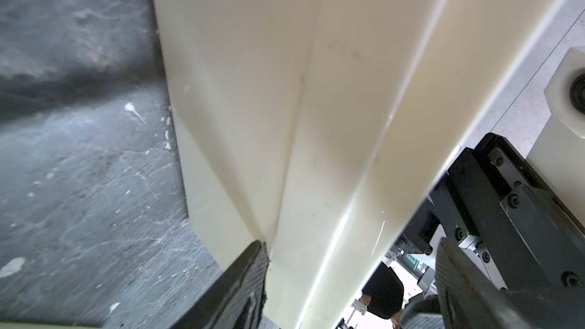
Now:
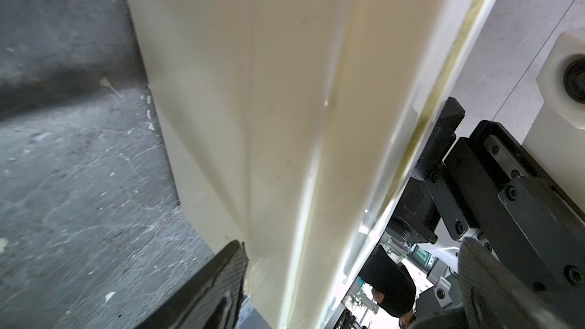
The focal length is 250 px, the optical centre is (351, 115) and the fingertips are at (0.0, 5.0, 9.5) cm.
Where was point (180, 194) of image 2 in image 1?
[189, 207]
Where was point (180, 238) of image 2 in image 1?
[185, 249]
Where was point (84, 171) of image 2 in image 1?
[102, 191]
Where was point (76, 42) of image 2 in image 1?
[107, 71]
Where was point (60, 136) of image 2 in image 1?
[83, 159]
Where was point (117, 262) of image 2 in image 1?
[124, 274]
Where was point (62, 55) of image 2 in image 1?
[92, 84]
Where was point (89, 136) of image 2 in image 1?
[109, 157]
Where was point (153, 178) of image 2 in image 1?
[165, 194]
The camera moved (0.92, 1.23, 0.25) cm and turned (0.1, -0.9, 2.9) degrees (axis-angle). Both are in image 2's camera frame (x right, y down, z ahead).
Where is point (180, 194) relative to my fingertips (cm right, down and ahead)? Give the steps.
Match in image 1: (189, 207)
Lens distortion: small
Corrected for the turn = (189, 207) rotated by (-0.1, 0.9, -2.9) degrees = (199, 214)
Shift in y = 214 - 194 = 20 px
Pixels from centre = 214 - 115 = 99 px
Depth = (focal length * move down - pixels from centre * move ahead) / shift = (250 * 1.23 - 99 * 0.25) / 20 = (307.5 - 24.75) / 20 = 282.75 / 20 = 14.1 cm
Right of the camera ≈ -9.6 cm
Down from the camera ≈ 4.2 cm
Offset = (right, down, depth) - fingertips = (-9.6, 4.2, 14.1) - (0.0, 5.0, 9.5) = (-9.6, -0.8, 4.6) cm
Between the fingers? no
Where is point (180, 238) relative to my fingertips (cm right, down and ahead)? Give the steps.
Match in image 1: (185, 249)
Lens distortion: small
Corrected for the turn = (185, 249) rotated by (-0.1, 0.9, -2.9) degrees = (197, 256)
Shift in y = 256 - 238 = 18 px
Pixels from centre = 256 - 115 = 141 px
Depth = (focal length * move down - pixels from centre * move ahead) / shift = (250 * 1.23 - 141 * 0.25) / 18 = (307.5 - 35.25) / 18 = 272.25 / 18 = 15.1 cm
Right of the camera ≈ -10.3 cm
Down from the camera ≈ 7.1 cm
Offset = (right, down, depth) - fingertips = (-10.3, 7.1, 15.1) - (0.0, 5.0, 9.5) = (-10.3, 2.1, 5.6) cm
Between the fingers? no
